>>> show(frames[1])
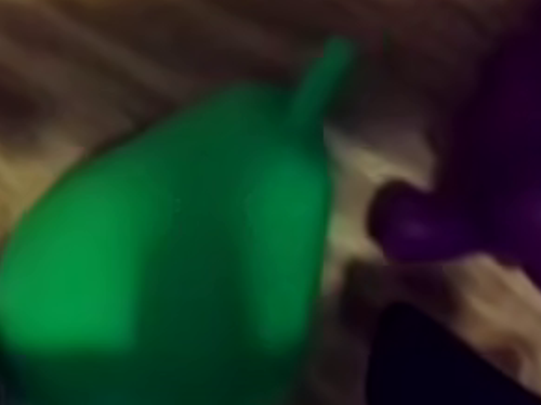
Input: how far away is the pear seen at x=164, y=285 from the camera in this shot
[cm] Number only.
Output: 12.0
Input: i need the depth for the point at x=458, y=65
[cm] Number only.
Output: 16.3
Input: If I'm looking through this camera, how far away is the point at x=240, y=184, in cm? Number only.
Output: 12.7
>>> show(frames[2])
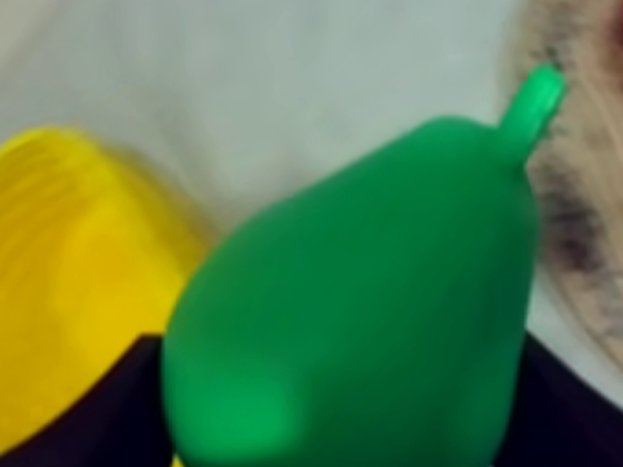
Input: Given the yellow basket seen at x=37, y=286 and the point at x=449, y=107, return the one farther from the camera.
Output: yellow basket seen at x=37, y=286
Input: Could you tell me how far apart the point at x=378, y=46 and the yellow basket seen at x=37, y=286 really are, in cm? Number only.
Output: 28.1
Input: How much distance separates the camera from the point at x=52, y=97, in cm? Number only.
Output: 49.5
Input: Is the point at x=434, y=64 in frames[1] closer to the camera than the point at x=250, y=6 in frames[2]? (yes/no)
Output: yes
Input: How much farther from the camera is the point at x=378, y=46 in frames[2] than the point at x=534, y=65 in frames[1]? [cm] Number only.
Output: 27.4
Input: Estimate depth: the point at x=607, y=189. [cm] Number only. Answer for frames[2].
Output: 33.9
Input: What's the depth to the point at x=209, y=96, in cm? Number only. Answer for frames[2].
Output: 44.1
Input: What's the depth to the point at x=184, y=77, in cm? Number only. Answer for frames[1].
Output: 16.9
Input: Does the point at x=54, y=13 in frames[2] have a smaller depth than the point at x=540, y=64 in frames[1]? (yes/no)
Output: no
